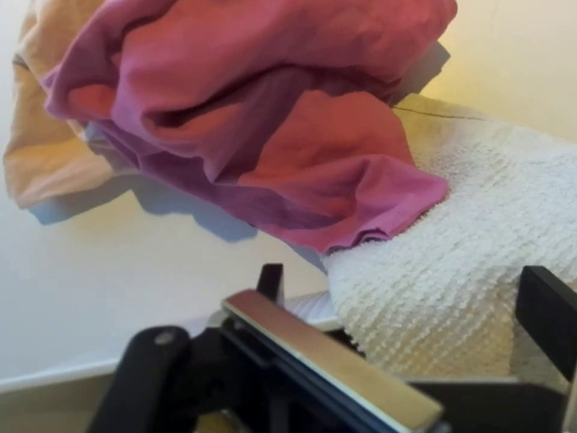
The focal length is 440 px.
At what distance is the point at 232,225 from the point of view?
343mm

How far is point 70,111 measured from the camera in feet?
0.740

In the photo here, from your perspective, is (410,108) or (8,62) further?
(8,62)

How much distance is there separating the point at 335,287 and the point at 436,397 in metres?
0.119

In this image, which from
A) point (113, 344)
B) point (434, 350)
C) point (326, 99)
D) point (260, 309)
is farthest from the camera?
point (113, 344)

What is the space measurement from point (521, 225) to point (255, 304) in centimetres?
12.8

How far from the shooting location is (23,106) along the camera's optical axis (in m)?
0.327

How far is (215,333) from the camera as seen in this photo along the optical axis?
4.57 inches

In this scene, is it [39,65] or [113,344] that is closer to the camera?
[39,65]

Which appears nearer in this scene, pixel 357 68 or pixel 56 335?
pixel 357 68

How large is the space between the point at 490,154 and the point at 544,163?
0.030m

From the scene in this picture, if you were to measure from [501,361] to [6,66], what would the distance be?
1.380 ft

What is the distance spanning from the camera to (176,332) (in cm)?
10.8

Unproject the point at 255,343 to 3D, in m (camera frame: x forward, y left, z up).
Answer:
(0.105, 0.008, -0.030)

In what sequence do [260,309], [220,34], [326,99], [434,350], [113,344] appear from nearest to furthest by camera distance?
[260,309], [434,350], [220,34], [326,99], [113,344]

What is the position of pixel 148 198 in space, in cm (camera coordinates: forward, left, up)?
(35.7, 11.0, 1.4)

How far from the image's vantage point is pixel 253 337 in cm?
10.7

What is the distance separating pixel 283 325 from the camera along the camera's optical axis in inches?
4.10

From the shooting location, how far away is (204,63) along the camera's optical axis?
8.19 inches

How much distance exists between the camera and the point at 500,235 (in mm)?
181

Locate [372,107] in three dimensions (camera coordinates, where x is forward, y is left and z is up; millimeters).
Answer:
(283, -54, 70)

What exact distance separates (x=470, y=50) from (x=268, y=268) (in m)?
0.247

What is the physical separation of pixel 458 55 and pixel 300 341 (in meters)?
0.280
